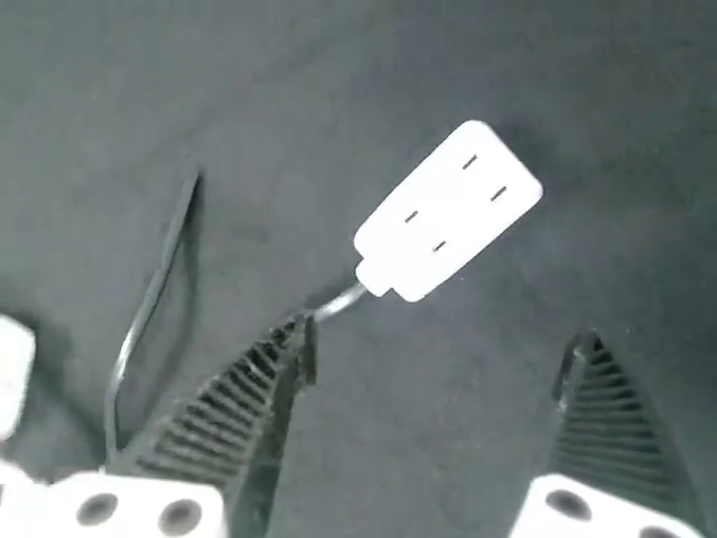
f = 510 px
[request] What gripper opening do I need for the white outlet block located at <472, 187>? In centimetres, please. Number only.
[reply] 3.0
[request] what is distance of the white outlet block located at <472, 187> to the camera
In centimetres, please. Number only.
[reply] 13.9
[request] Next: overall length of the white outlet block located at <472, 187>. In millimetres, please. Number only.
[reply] 60
